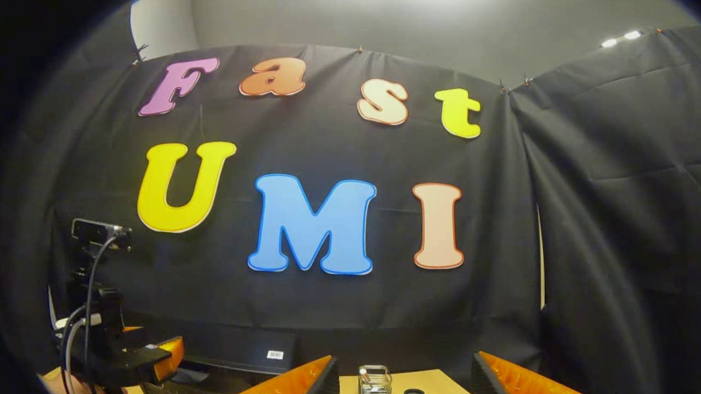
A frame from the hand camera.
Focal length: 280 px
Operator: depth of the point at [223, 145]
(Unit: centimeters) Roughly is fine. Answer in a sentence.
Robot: The point at [223, 145] appears at a camera distance of 71cm.
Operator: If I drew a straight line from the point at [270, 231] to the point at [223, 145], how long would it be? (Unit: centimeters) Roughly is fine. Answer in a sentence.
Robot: The actual distance between the point at [270, 231] and the point at [223, 145] is close to 32cm.
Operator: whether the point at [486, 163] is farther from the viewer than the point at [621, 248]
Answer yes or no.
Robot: Yes
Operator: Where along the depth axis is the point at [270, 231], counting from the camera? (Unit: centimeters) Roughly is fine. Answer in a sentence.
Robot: Seen from the camera, the point at [270, 231] lies at a depth of 66cm.
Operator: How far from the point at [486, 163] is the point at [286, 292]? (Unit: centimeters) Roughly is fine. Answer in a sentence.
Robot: The Euclidean distance from the point at [286, 292] to the point at [486, 163] measures 76cm.
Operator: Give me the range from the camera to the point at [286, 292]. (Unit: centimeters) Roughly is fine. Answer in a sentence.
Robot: The distance from the camera to the point at [286, 292] is 63cm.
